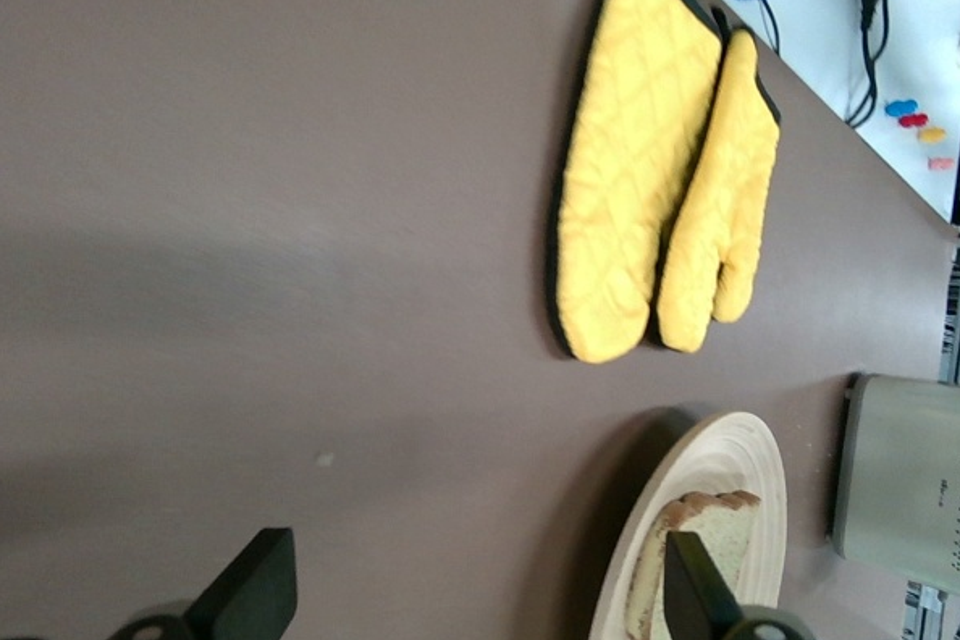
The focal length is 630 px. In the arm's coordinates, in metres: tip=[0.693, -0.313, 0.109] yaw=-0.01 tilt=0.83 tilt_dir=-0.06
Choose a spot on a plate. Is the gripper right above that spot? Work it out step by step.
Plate: at (752, 461)
Spot straight below the gripper: (276, 471)
Offset right in the picture ≈ 0.380 m
Offset up in the picture ≈ -0.091 m
Picture right, in the arm's axes = (cos(yaw), sin(yaw)) = (cos(-0.01), sin(-0.01)) = (1.000, -0.010)
Picture up, in the arm's axes = (-sin(yaw), cos(yaw)) = (0.010, 1.000)
Move = offset right × picture right + offset up × picture up = 0.380 × (1.000, -0.010) + (-0.091) × (0.010, 1.000) = (0.379, -0.095) m
New position = tip + move = (0.693, -0.313) + (0.379, -0.095) = (1.072, -0.408) m
Distance to move = √(0.379² + (-0.095)²) = 0.391 m
Lined up (within 0.02 m)? 0.391 ≥ 0.02, so no
